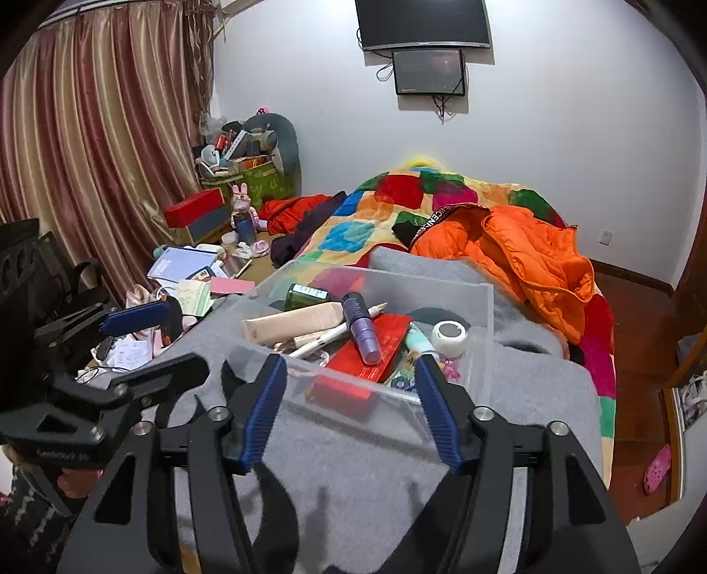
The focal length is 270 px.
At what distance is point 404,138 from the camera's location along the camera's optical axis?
146.0 cm

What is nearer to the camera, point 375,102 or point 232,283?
point 232,283

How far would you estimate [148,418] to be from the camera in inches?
8.82

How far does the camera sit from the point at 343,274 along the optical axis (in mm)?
334

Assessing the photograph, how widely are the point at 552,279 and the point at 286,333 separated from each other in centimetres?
43.8

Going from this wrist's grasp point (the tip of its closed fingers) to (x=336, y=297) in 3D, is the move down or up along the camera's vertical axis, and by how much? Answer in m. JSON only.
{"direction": "up", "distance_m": 0.031}

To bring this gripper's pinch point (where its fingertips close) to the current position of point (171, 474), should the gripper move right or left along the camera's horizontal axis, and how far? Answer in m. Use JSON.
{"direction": "left", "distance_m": 0.058}

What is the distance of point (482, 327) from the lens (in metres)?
0.28

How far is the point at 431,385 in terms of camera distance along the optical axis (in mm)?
89

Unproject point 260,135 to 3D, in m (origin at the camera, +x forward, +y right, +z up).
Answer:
(1.608, -0.613, 1.103)

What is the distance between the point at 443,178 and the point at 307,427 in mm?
835

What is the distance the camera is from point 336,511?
0.515 ft

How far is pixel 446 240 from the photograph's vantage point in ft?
1.58

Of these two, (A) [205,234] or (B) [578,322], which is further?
(A) [205,234]

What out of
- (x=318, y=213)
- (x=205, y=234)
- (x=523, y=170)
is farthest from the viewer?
(x=523, y=170)

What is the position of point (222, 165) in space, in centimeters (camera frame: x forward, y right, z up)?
(164.6, -89.3, 91.1)

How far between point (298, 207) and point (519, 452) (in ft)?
4.27

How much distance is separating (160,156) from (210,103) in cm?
71.1

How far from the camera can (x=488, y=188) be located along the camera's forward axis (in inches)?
30.62

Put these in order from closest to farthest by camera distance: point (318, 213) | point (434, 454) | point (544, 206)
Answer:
1. point (434, 454)
2. point (544, 206)
3. point (318, 213)

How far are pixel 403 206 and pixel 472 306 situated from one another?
56.1 cm

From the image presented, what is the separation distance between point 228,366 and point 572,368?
0.41 metres

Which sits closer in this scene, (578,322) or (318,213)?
(578,322)

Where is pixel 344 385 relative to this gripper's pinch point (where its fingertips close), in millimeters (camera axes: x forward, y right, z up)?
(60, -3, -30)

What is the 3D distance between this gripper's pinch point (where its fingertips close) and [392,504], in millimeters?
130

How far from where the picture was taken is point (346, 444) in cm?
20.9

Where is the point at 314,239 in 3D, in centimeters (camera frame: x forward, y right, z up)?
(76.1, -9.5, 15.1)
